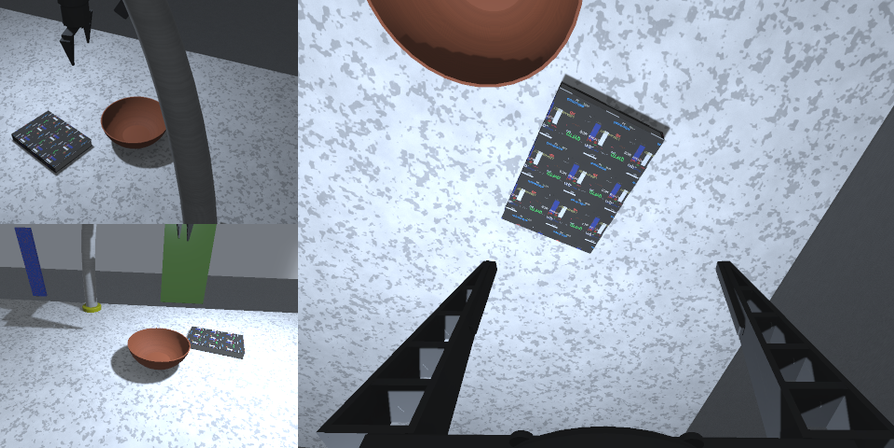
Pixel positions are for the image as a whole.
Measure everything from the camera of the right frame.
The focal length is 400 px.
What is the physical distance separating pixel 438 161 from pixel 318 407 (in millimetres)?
704

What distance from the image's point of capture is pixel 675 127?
0.481 meters

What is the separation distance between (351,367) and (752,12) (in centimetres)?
87.4

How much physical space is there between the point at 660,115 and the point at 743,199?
164 mm

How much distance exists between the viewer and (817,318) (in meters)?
1.786

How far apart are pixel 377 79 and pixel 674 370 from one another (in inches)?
26.11

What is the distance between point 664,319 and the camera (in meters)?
0.680

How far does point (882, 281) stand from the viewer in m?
1.648

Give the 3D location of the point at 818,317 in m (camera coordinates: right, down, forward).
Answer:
(0.978, 0.412, 1.783)

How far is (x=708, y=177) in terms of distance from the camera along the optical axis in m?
0.520

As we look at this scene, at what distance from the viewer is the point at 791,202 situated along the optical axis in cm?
54.0

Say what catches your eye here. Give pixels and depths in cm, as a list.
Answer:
- book (580, 169): 49.0 cm

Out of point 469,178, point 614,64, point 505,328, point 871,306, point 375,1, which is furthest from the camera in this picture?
point 871,306

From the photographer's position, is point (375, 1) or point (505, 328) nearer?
point (375, 1)

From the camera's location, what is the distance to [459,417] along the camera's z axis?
87.8cm

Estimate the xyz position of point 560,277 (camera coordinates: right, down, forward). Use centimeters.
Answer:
(-5.6, 8.3, 62.8)

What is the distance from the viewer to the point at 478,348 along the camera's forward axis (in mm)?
735

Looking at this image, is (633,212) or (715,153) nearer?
(715,153)
